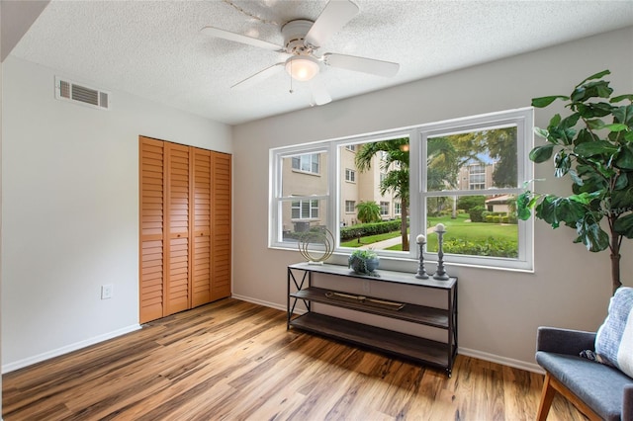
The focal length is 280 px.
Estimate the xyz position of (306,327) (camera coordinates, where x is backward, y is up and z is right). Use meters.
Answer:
(-2.88, -1.19, -0.11)

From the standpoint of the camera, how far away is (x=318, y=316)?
314 cm

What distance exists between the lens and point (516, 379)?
210 centimetres

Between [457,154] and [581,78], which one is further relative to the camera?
[457,154]

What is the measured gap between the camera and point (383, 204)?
3.06 metres

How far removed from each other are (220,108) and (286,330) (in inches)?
105

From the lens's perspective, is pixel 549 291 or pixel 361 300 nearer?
pixel 549 291

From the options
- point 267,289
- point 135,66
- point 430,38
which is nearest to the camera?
point 430,38

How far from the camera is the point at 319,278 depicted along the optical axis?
3.28 meters

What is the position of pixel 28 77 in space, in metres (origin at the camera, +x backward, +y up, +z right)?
(-2.37, 1.10, -2.39)

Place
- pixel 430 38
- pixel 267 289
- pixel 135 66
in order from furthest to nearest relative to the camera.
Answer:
pixel 267 289
pixel 135 66
pixel 430 38

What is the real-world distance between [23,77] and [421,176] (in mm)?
3547

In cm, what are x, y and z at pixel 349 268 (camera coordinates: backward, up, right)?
(-294, -60, 34)

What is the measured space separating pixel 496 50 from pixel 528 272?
5.70 ft

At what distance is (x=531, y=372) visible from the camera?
2191 mm

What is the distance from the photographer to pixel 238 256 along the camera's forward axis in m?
4.05

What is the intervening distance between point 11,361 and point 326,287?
2733 millimetres

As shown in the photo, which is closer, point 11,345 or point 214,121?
point 11,345

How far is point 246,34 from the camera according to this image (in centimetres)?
201

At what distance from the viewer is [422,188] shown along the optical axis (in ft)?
9.10

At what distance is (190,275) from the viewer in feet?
11.7

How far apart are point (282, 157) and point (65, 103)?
220 cm

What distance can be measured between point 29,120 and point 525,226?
4188mm
